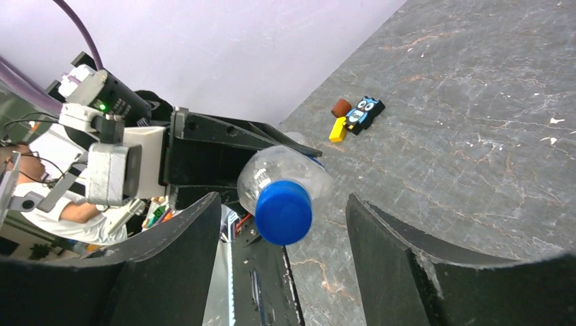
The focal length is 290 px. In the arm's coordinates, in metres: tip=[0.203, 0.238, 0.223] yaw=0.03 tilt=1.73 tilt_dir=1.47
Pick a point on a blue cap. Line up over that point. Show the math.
Blue cap: at (282, 216)
Where the gripper would land: (283, 196)
Gap right in the image ~ -0.005 m
Gap up in the image ~ -0.007 m
Image right, in the arm's axes = (cos(yaw), sin(yaw)) = (cos(0.03), sin(0.03)) = (1.000, 0.030)
Image up, in the arm's axes = (-sin(yaw), cos(yaw)) = (-0.030, 1.000)
Move = gap right * image right + gap up * image up = -0.005 * (1.000, 0.030) + (-0.007) * (-0.030, 1.000) = (-0.005, -0.007) m
Goal = tip + move = (0.203, 0.238) + (-0.005, -0.007) = (0.198, 0.231) m
Length of the move = sqrt((-0.005)**2 + (-0.007)**2) = 0.009 m
Lined up already (within 0.02 m)? 0.009 < 0.02, so yes
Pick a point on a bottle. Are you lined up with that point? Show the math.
Bottle: at (284, 183)
Where the gripper would land: (283, 196)
Gap right in the image ~ 0.000 m
Gap up in the image ~ 0.011 m
Image right, in the arm's axes = (cos(yaw), sin(yaw)) = (cos(0.03), sin(0.03)) = (1.000, 0.030)
Image up, in the arm's axes = (-sin(yaw), cos(yaw)) = (-0.030, 1.000)
Move = gap right * image right + gap up * image up = 0.000 * (1.000, 0.030) + 0.011 * (-0.030, 1.000) = (0.000, 0.011) m
Goal = tip + move = (0.203, 0.238) + (0.000, 0.011) = (0.203, 0.249) m
Length of the move = sqrt(0.000**2 + 0.011**2) = 0.011 m
Lined up (within 0.02 m)? 0.011 < 0.02, so yes
